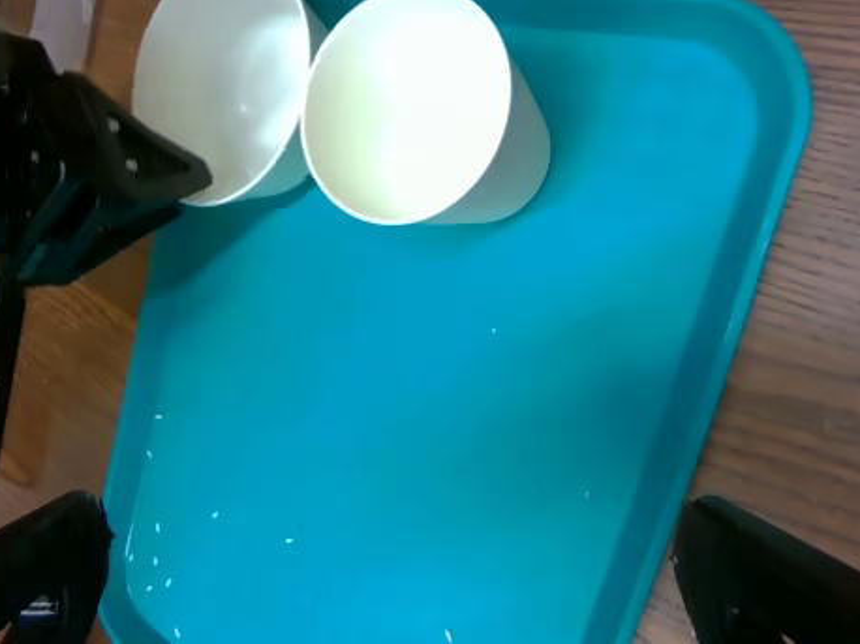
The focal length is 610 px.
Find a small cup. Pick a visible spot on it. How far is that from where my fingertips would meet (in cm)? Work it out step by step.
Where the fingertips would meet: pixel (389, 527), depth ≈ 9.5 cm
Small cup: pixel (423, 126), depth ≈ 19.3 cm
Forward = object depth - fingertip depth = 19.3 - 9.5 = 9.8 cm
Right of the fingertips ≈ 1.0 cm
Down from the fingertips ≈ -9.1 cm
Distance = √(forward² + right² + down²) = √(9.8² + 1.0² + (-9.1)²) = 13.4 cm
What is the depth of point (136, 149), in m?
0.280
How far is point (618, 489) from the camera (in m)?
0.242
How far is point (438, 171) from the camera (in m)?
0.190
